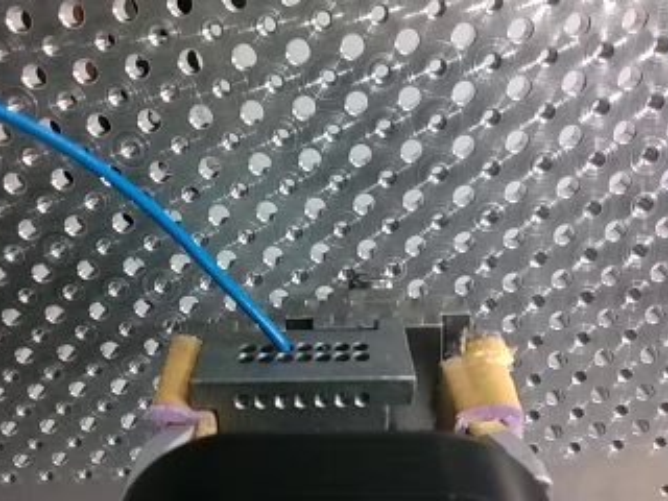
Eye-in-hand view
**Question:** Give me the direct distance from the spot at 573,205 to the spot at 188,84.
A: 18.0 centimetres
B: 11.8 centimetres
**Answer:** A

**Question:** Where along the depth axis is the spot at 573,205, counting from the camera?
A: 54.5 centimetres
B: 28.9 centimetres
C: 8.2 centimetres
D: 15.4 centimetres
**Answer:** B

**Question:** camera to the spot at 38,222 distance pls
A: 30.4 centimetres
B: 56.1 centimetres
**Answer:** A

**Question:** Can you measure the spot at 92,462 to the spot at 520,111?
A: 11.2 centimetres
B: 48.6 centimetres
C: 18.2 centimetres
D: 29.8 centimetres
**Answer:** D

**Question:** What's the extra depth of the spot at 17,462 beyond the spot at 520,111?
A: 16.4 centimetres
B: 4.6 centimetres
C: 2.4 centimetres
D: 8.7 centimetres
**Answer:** D

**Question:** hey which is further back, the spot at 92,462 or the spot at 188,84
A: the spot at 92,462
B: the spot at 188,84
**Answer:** A

